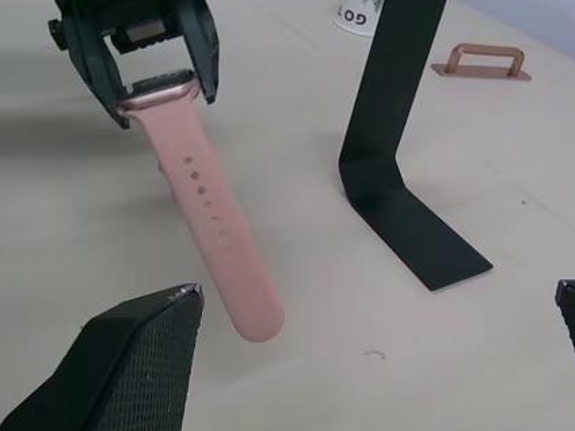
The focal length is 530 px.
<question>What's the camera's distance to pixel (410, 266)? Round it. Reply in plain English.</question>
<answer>That's 32 centimeters.</answer>
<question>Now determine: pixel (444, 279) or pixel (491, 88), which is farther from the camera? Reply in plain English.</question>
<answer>Pixel (491, 88) is the farther one.</answer>
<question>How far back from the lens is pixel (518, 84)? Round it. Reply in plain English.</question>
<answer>Somewhere near 62 centimeters.</answer>
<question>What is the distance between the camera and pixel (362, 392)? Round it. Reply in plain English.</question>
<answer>About 24 centimeters from the camera.</answer>
